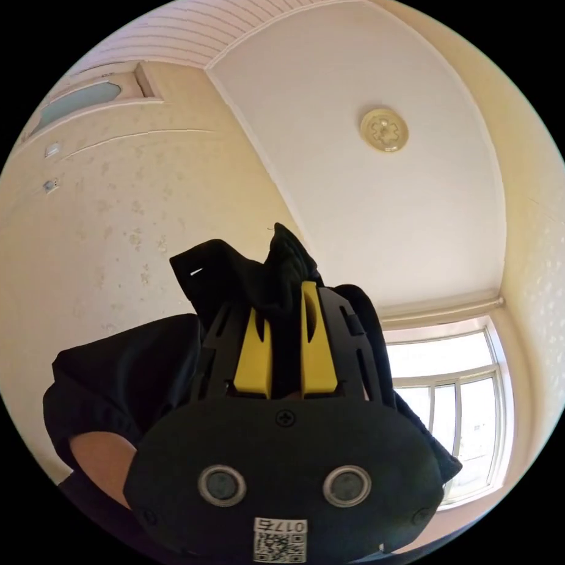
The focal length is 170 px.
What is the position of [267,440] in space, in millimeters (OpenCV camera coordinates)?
(-5, 47, 37)

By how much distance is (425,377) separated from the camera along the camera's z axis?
4.052ft

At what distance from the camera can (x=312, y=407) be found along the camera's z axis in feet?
0.151

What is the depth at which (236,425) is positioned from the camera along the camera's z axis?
1.61 inches

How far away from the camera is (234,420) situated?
1.66 inches

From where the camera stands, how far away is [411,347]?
5.376ft

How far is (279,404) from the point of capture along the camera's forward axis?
47 millimetres

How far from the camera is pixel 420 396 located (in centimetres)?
112.7

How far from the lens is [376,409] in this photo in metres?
0.043

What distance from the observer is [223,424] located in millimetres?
41

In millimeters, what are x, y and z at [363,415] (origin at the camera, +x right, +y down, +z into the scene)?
(26, 43, 42)

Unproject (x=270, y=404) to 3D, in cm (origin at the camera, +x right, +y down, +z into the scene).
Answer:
(-0.4, 4.0, 4.7)
